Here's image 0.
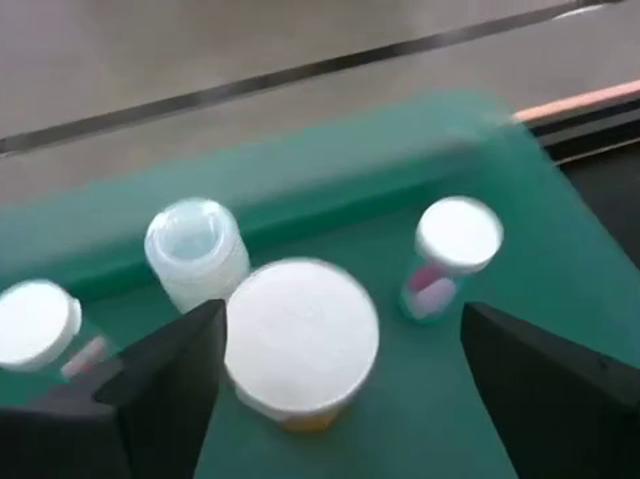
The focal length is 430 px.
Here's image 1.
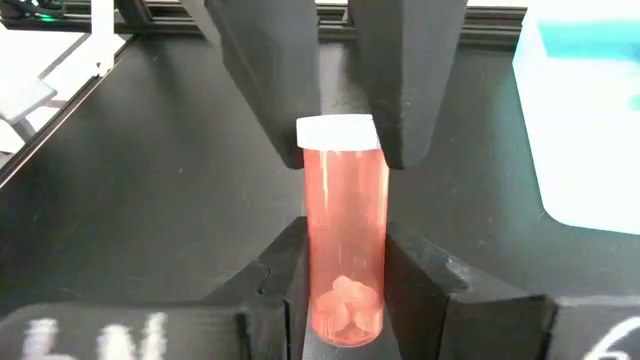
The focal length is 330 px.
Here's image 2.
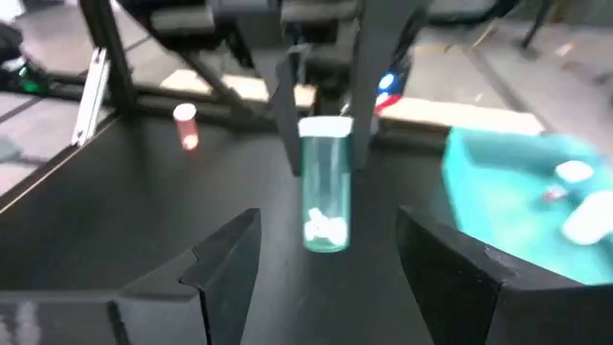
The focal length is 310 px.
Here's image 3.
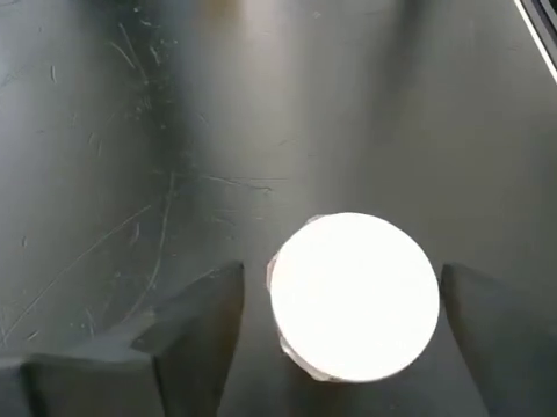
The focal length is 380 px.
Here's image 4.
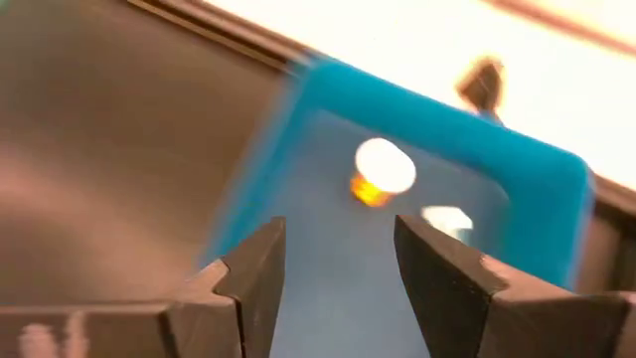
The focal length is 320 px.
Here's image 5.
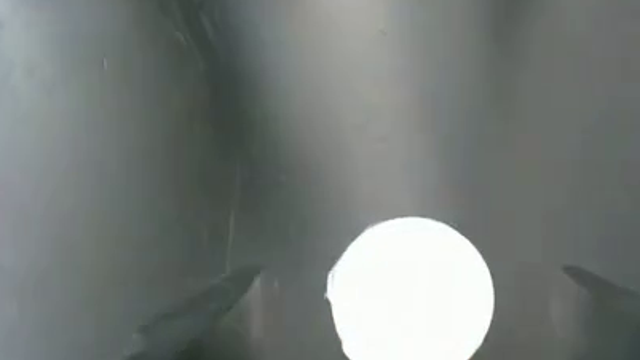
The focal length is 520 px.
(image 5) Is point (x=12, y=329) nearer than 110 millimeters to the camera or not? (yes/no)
No.
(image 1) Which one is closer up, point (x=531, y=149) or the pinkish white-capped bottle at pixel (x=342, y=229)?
The pinkish white-capped bottle at pixel (x=342, y=229).
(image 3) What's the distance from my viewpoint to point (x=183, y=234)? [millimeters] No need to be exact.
Around 174 millimeters.
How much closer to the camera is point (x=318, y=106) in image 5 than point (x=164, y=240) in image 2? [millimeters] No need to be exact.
96 millimeters.
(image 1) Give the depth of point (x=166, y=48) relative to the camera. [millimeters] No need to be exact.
Around 492 millimeters.
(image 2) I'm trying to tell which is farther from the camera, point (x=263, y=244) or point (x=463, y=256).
Point (x=263, y=244).
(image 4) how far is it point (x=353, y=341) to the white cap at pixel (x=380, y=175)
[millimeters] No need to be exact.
Around 118 millimeters.
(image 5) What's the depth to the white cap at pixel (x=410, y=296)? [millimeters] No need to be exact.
Around 145 millimeters.
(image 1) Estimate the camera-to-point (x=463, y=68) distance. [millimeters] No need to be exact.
Around 399 millimeters.
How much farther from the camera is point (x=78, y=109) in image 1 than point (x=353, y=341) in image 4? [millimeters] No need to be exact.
198 millimeters.
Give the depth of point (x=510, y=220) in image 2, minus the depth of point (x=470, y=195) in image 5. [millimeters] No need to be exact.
175 millimeters.
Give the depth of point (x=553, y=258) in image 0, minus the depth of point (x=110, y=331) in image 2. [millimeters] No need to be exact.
145 millimeters.
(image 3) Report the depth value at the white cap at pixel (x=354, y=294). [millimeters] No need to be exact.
Around 98 millimeters.
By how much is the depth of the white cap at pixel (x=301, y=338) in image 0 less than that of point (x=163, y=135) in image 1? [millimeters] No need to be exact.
250 millimeters.
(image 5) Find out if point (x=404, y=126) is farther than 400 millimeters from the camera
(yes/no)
No.
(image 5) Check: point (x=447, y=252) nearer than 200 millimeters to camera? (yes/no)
Yes.
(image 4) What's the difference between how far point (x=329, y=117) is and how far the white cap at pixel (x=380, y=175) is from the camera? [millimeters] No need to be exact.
Around 72 millimeters.
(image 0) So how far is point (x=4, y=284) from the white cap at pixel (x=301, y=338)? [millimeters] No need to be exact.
Around 130 millimeters.
